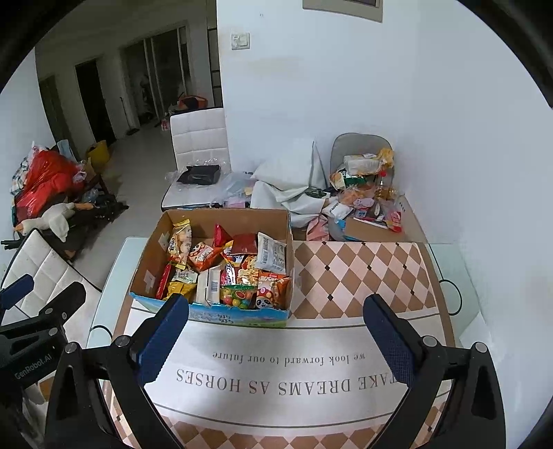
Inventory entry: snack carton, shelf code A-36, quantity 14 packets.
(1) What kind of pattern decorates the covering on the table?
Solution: It has a brown and cream diamond pattern.
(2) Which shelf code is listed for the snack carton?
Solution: The shelf code listed is A-36.
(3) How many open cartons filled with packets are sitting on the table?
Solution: There is one open carton filled with packets.
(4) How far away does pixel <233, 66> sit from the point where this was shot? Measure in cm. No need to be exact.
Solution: 76 cm
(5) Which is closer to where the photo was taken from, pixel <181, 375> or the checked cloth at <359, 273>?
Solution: pixel <181, 375>
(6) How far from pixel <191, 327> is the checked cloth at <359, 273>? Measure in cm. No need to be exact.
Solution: 42 cm
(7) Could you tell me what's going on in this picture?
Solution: Black robot arms reach over a table holding an open cardboard box full of colourful snack packets, in a white-walled room with chairs and clutter behind it.
